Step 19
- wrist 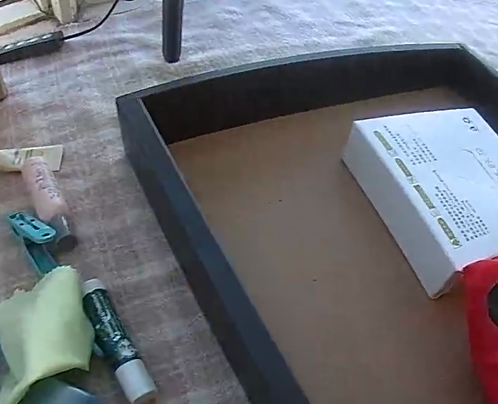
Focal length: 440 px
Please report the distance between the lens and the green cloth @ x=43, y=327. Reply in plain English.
Depth: 17.4 cm.
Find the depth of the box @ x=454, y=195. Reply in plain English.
Approximately 24.4 cm.
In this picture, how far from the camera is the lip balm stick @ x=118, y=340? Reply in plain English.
Depth: 19.7 cm.
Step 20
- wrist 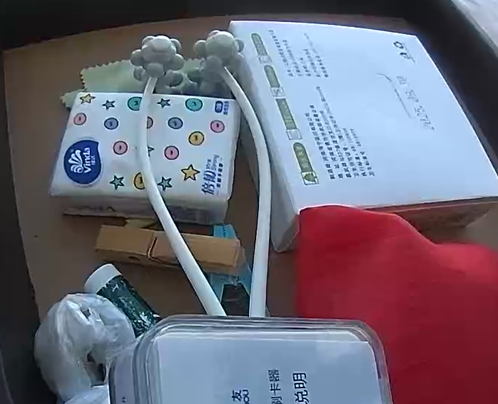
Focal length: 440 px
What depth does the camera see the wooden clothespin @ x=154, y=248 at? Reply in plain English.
Its depth is about 16.2 cm.
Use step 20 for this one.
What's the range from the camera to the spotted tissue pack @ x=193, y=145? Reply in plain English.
I'd say 17.4 cm.
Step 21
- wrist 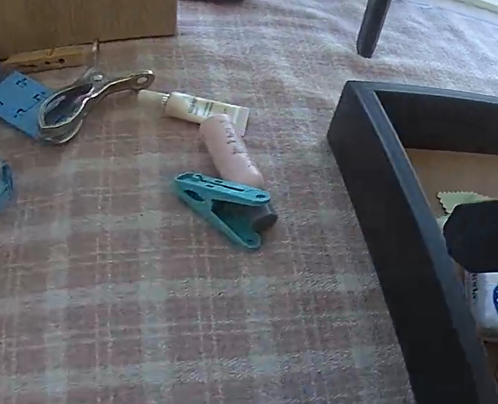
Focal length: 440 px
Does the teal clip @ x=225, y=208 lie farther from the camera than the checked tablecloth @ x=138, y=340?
yes
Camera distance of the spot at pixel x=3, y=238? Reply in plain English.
About 20.3 cm.
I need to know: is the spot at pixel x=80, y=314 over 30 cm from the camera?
no
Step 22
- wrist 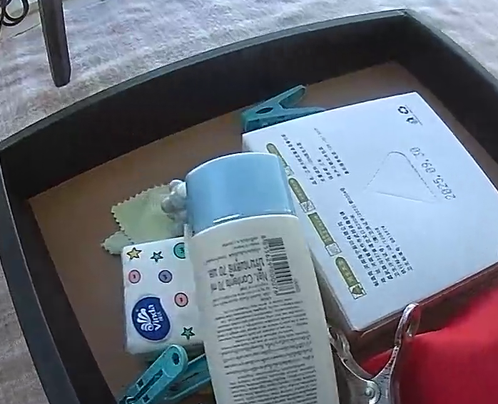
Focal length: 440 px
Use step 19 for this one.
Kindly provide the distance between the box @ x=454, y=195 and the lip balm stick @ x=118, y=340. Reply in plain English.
That's roughly 20.5 cm.
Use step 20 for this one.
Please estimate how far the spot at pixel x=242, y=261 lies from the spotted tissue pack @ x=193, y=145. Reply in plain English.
Around 5.1 cm, point to point.
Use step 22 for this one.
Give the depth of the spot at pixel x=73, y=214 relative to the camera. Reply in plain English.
24.2 cm.
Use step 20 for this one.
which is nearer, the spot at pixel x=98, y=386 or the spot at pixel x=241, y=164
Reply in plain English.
The spot at pixel x=98, y=386 is closer to the camera.
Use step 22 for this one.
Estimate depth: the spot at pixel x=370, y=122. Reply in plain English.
Looks like 23.7 cm.
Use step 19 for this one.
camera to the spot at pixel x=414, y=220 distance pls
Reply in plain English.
Its depth is about 23.7 cm.
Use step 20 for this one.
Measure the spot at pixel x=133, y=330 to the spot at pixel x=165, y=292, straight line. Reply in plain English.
Best guess: 3.3 cm.
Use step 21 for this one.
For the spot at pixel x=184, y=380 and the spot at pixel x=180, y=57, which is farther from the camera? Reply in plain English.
It's the spot at pixel x=180, y=57.
